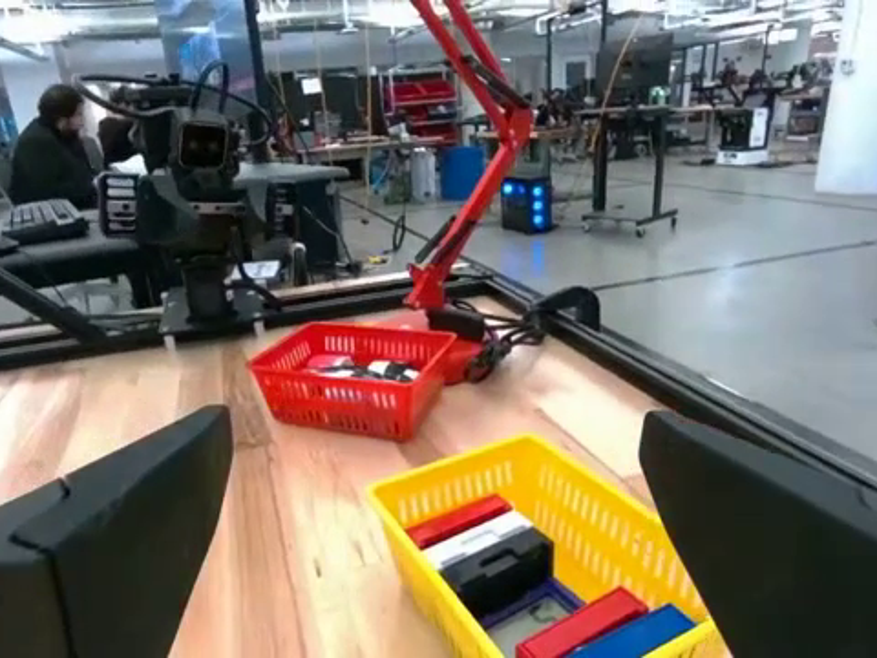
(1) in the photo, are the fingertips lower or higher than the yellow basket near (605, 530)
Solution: higher
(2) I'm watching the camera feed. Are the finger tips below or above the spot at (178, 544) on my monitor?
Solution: above
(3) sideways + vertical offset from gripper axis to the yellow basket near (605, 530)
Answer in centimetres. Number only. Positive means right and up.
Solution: [10.3, -14.7]
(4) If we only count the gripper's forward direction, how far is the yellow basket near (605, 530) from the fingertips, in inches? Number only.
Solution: 6.1
